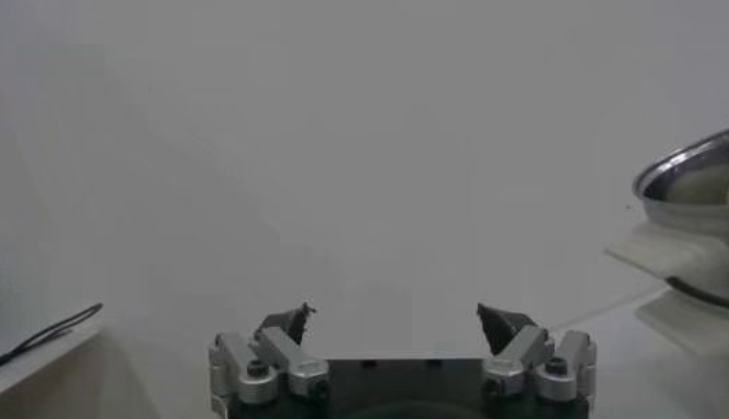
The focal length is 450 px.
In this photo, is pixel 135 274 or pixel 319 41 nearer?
pixel 319 41

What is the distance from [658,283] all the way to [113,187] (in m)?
0.759

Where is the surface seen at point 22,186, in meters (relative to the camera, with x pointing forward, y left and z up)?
(0.600, 0.454, 0.031)

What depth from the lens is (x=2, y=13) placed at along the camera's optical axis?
56.3 cm

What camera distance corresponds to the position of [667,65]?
0.571 metres

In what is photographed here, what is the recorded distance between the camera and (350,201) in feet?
1.975

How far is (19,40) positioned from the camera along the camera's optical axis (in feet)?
1.862

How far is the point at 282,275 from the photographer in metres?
0.620

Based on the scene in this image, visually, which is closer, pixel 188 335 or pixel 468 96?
pixel 468 96

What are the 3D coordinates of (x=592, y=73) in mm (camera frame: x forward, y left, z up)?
(573, -293, 174)

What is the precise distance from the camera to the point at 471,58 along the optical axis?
57.0cm

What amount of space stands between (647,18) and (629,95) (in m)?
0.095

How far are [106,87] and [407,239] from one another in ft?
1.429

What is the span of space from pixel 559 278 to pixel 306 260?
13.82 inches

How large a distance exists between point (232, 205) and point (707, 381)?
0.573m

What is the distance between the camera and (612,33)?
56.4cm

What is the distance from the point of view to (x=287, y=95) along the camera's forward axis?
577 mm

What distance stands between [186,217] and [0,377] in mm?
270

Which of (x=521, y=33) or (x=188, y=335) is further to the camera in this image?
(x=188, y=335)

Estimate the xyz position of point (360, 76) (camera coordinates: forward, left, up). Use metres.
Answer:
(0.573, 0.005, 0.168)

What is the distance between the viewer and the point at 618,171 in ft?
1.959
